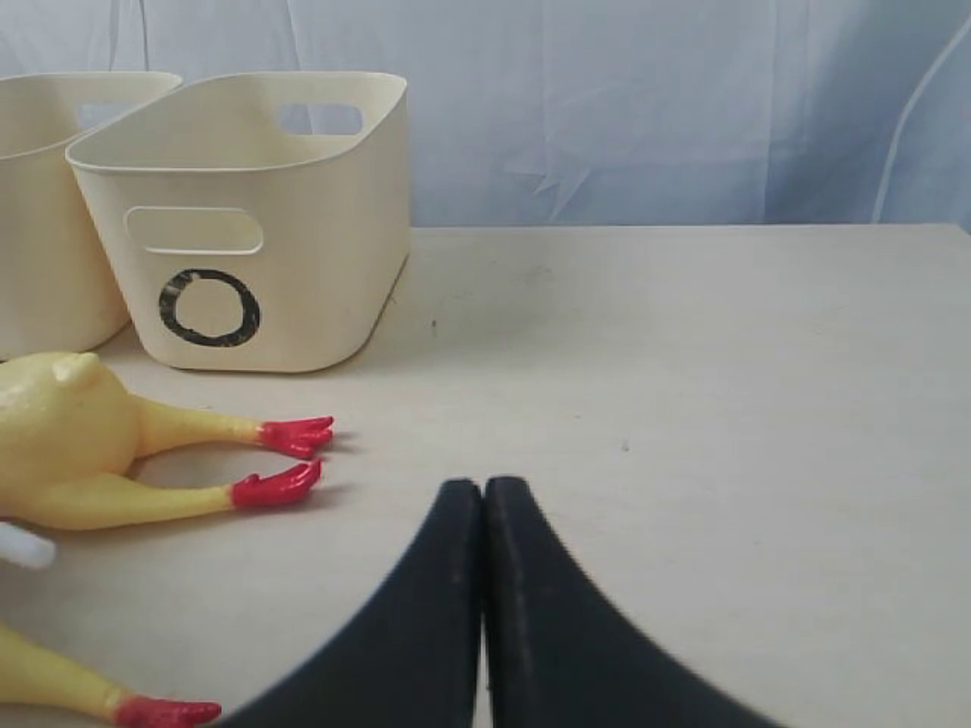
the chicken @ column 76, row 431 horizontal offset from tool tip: Left: 19.3 cm.
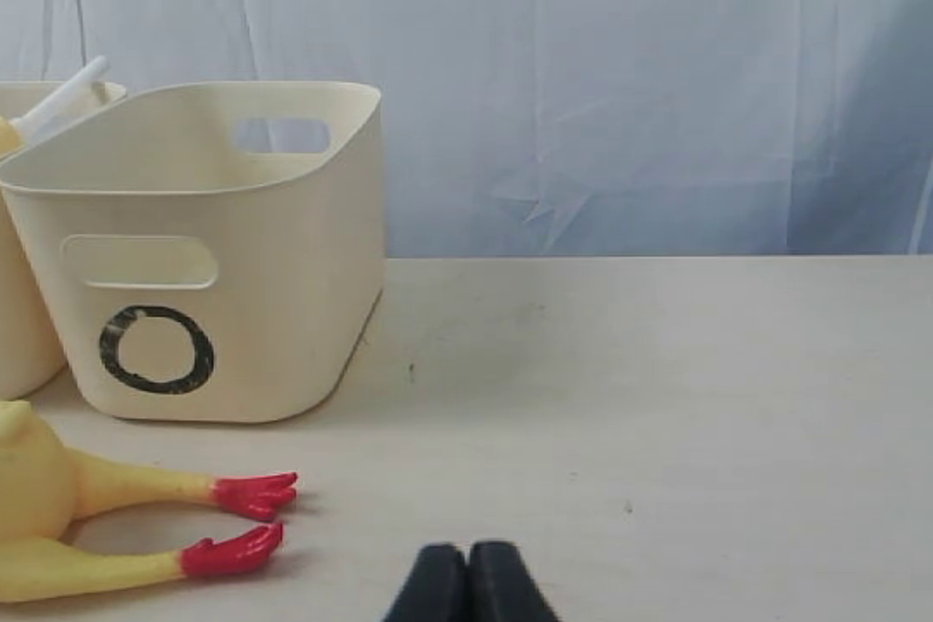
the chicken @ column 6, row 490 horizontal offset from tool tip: Left: 19.3 cm.
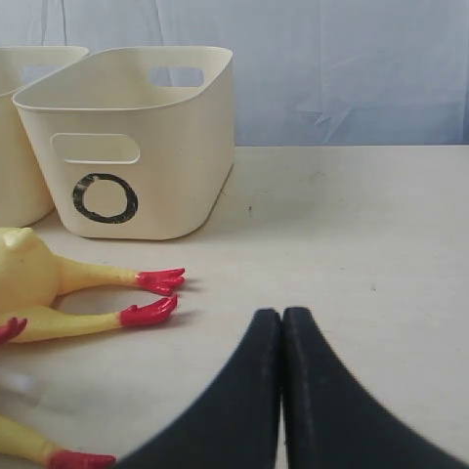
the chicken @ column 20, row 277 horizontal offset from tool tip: Left: 19.3 cm.
